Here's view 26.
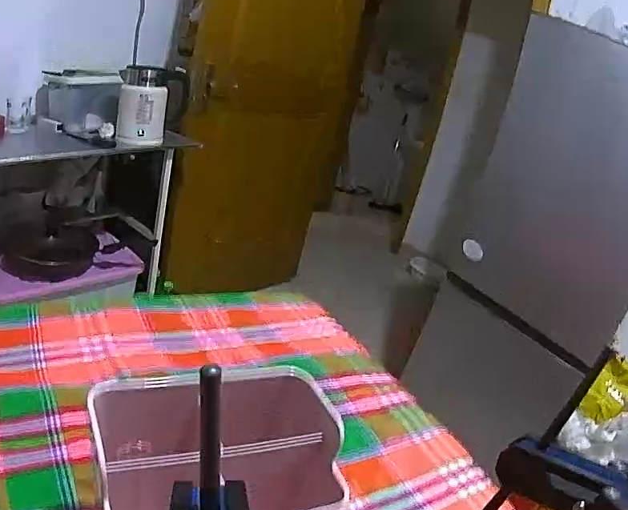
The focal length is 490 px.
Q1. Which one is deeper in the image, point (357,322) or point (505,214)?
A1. Point (357,322)

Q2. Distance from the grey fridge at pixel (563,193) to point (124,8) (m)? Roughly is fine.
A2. Around 1.5 m

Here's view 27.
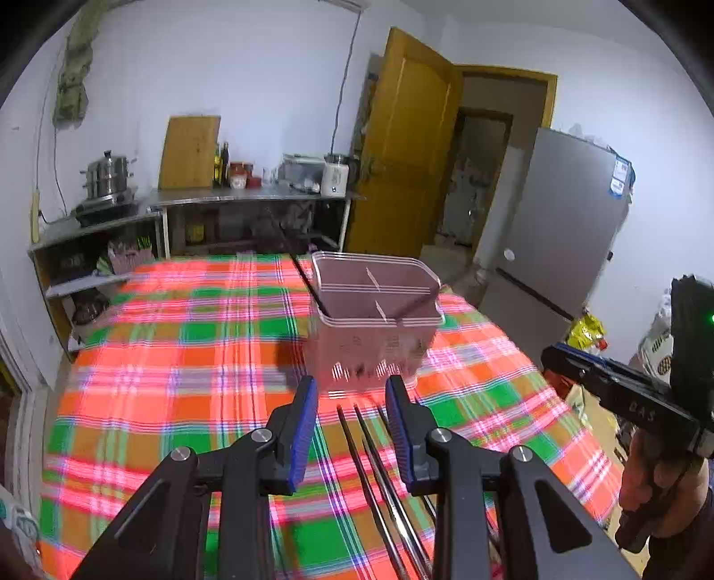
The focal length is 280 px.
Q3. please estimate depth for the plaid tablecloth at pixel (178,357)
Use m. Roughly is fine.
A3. Around 0.3 m

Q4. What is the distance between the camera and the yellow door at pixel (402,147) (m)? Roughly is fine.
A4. Around 1.6 m

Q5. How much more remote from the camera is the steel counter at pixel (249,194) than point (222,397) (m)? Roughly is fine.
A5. Around 0.9 m

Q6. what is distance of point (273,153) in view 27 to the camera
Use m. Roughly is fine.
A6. Around 1.5 m

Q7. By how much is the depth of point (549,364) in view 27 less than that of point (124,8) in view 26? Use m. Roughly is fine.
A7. 1.4 m

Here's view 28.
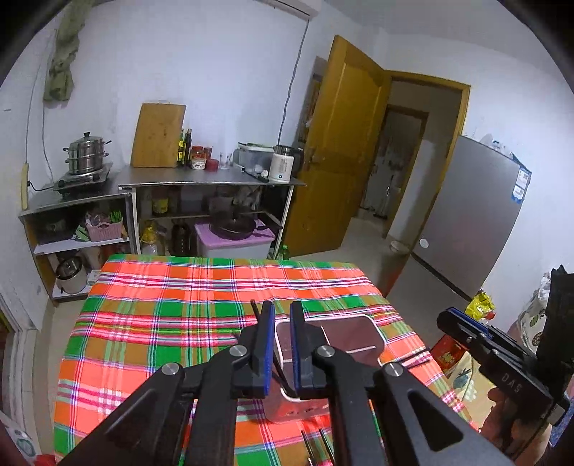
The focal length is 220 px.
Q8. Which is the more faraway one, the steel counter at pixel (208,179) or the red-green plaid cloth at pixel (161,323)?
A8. The steel counter

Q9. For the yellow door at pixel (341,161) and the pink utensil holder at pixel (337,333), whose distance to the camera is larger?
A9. The yellow door

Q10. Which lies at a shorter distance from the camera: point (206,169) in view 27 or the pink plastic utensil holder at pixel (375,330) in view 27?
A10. The pink plastic utensil holder at pixel (375,330) in view 27

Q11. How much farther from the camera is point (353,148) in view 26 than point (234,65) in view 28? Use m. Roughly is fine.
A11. 2.7 m

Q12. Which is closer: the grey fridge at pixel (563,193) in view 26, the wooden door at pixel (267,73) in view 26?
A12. The grey fridge

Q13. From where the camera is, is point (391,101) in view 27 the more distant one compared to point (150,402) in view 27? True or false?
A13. True

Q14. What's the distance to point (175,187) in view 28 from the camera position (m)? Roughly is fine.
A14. Around 1.3 m

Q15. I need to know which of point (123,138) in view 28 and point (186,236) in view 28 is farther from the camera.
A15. Point (186,236) in view 28

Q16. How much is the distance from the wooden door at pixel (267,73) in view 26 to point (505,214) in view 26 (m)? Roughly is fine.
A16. Around 1.0 m

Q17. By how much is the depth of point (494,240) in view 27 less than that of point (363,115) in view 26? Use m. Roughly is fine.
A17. 1.0 m

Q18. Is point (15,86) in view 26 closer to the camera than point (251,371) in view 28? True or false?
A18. False

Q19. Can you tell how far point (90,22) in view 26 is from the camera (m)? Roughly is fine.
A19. Around 1.5 m

